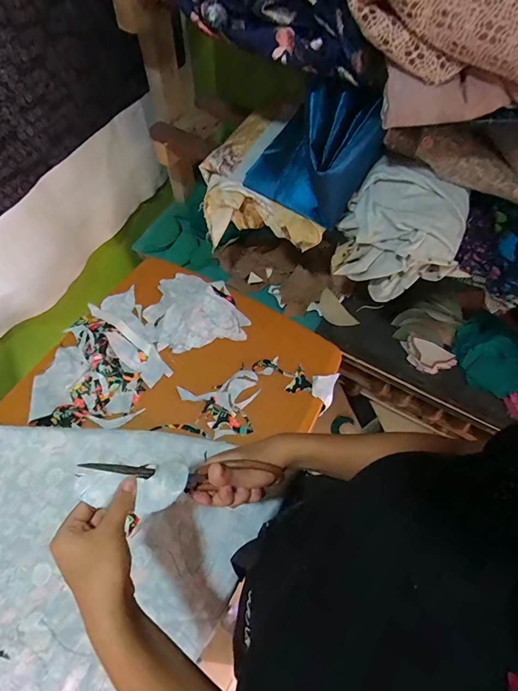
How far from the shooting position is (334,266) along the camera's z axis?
0.69 meters

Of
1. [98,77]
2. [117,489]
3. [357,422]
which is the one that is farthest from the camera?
[357,422]

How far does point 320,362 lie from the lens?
0.71 metres

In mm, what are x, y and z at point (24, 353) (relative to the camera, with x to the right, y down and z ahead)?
(-552, 19, 883)

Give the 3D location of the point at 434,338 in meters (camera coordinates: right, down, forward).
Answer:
(0.392, -0.016, 0.835)

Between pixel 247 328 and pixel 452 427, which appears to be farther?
pixel 452 427

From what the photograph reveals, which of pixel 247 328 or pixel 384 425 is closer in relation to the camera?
pixel 247 328

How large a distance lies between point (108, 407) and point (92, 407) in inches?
1.27

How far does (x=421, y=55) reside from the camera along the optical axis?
415 millimetres

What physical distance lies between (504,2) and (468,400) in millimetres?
655

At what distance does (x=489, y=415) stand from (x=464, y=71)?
2.052 ft

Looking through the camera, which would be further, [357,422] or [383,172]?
[357,422]

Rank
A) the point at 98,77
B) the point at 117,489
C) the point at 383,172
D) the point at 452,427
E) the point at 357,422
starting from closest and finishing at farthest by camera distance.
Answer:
the point at 117,489 → the point at 383,172 → the point at 98,77 → the point at 452,427 → the point at 357,422

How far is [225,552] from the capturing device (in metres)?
0.55

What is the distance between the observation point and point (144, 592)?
51.7 cm

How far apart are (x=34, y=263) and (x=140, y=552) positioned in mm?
594

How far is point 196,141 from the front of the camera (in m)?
0.84

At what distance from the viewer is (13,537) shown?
0.55 metres

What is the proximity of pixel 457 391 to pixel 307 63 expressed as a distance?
26.17 inches

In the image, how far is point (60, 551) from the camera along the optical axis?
0.33m

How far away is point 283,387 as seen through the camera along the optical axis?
0.67m

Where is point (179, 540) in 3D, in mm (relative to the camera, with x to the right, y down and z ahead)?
(-117, 286, 550)

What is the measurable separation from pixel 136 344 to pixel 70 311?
0.34 metres
